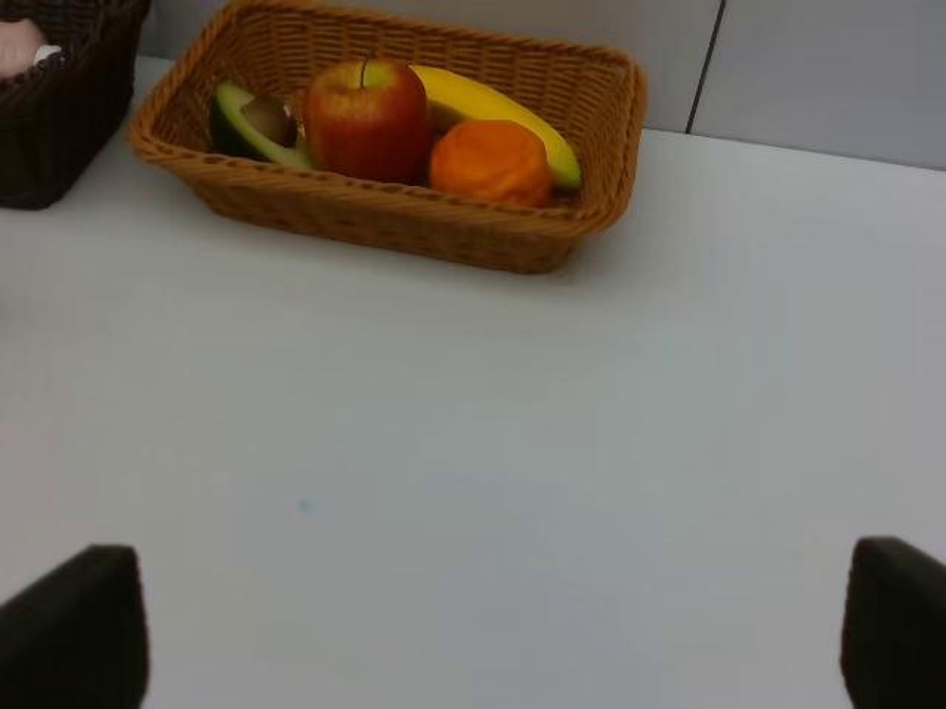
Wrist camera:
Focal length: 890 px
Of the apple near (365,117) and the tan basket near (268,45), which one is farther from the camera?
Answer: tan basket
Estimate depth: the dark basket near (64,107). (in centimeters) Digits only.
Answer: 53.8
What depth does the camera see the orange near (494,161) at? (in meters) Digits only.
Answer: 0.525
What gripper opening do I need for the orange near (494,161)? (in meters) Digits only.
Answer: 0.070
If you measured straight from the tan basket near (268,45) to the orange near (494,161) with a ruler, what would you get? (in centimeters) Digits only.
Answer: 21.6
